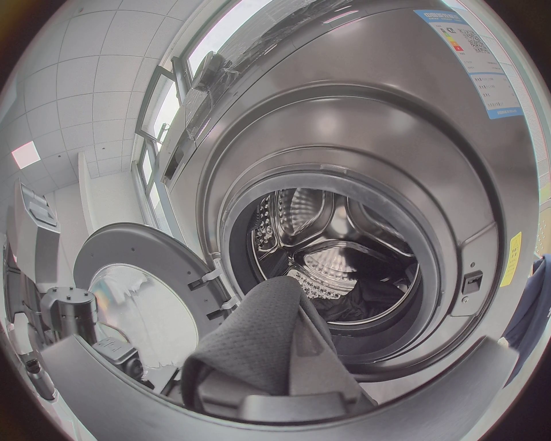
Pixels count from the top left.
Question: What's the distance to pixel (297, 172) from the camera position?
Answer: Estimated at 13.6 cm.

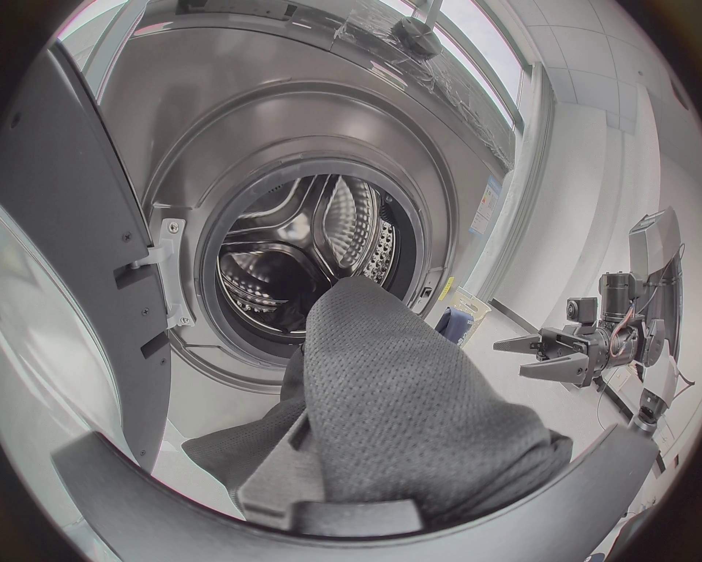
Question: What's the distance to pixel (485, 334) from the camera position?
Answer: Estimated at 130.6 cm.

